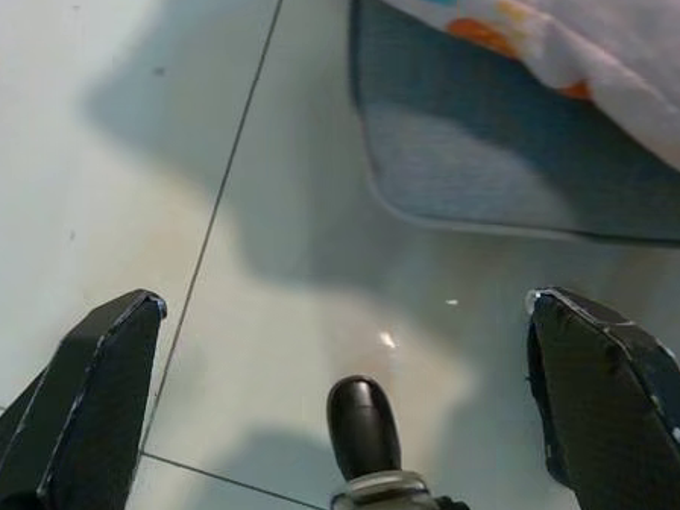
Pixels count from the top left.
the spot at x=554, y=365 distance from viewpoint: 4 inches
the spot at x=500, y=134 depth value: 12 inches
the spot at x=96, y=6 to the spot at x=310, y=324 dist: 17 inches
the spot at x=96, y=6 camera range: 28 inches
